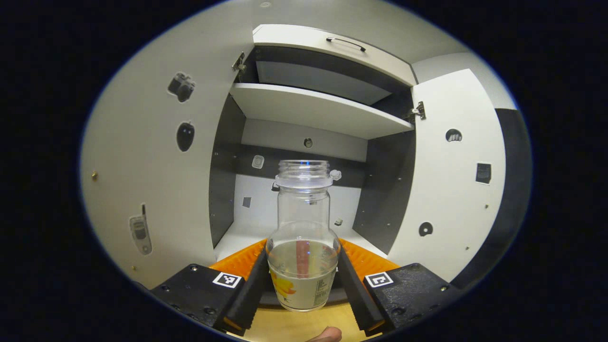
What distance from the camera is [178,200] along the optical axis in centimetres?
14.1

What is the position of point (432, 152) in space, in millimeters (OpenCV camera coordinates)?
(303, -56, 258)

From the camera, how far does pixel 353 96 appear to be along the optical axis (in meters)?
0.52

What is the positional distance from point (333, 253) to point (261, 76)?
23.88 inches

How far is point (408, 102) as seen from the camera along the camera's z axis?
331 mm

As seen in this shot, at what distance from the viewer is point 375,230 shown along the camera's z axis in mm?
429

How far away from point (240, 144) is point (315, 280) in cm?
50.1

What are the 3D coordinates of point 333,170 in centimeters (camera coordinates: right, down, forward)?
(11.0, -1.1, 55.0)

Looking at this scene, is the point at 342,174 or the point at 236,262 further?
the point at 342,174

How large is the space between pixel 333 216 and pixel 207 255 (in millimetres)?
464

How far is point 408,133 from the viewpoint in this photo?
351mm

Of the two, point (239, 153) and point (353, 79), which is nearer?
point (353, 79)

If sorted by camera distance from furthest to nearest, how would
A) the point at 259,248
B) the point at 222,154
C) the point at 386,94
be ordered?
the point at 386,94, the point at 222,154, the point at 259,248

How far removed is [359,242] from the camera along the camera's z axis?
0.46 metres

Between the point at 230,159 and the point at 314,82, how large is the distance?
1.364 feet

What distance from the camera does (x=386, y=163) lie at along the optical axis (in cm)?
44.7

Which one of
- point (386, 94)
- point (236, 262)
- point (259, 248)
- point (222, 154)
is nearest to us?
point (236, 262)

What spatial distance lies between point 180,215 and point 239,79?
0.33m

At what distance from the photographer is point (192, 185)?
17.8cm

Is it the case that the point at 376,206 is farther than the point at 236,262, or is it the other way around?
the point at 376,206

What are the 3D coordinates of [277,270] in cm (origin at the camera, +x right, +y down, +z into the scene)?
(-2.0, 8.5, 9.3)

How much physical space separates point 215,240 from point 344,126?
1.761 ft

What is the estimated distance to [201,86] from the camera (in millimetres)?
133
